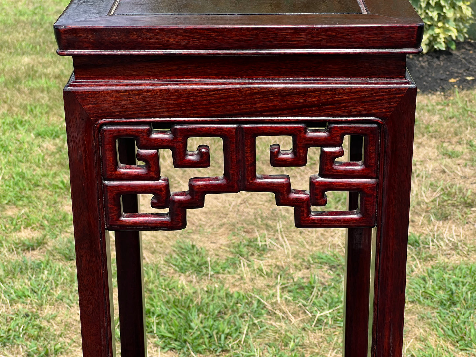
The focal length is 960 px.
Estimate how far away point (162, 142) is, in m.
0.79
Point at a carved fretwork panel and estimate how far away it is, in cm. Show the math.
Pixel: (240, 173)
Endpoints: (102, 173), (377, 171)
Size in pixels = √((377 - 102)² + (173 - 171)²) = 275 px
Actual size ≈ 22.8 cm
Depth = focal length · actual size / size in pixels = 960 · 22.8 / 275 = 79.6 cm
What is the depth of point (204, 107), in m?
0.77
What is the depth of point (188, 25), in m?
0.75
